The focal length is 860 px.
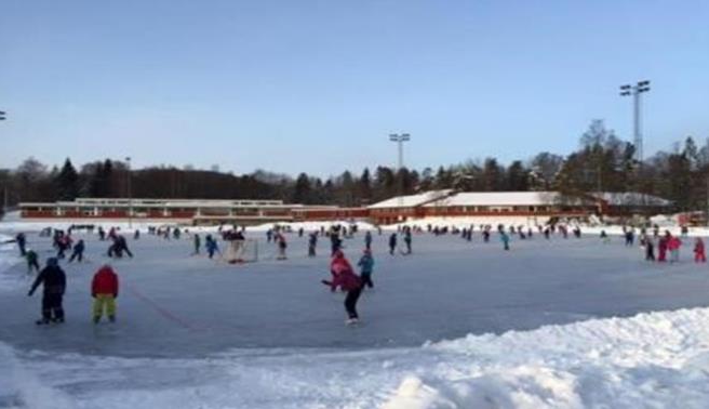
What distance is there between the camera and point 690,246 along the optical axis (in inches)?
1740

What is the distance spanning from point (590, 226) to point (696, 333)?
224 ft

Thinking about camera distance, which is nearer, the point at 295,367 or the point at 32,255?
the point at 295,367

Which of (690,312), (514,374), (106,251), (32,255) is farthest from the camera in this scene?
(106,251)

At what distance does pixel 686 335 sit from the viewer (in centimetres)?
1137

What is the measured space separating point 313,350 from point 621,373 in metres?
5.15

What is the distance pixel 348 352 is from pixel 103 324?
493 cm

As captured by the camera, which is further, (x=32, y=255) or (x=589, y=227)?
(x=589, y=227)

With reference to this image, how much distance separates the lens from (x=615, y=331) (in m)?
11.8

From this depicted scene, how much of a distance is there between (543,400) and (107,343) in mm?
7699

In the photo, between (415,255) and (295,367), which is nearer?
(295,367)

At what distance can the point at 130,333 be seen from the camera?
12813 millimetres

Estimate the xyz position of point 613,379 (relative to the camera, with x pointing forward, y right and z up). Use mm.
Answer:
(6607, 1992, -1344)

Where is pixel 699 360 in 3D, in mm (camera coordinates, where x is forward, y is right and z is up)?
(8153, 3280, -1483)

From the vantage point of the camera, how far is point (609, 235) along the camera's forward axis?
6136 cm

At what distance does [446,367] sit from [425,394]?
3.99 meters

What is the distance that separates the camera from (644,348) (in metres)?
10.4

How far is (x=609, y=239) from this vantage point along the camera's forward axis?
177ft

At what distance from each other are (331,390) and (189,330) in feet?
17.6

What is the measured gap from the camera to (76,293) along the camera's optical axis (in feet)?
64.0

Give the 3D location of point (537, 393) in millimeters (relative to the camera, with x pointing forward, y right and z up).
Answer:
(5928, 1265, -1302)

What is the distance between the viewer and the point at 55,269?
1396 cm

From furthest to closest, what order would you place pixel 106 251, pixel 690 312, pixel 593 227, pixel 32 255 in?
pixel 593 227 → pixel 106 251 → pixel 32 255 → pixel 690 312
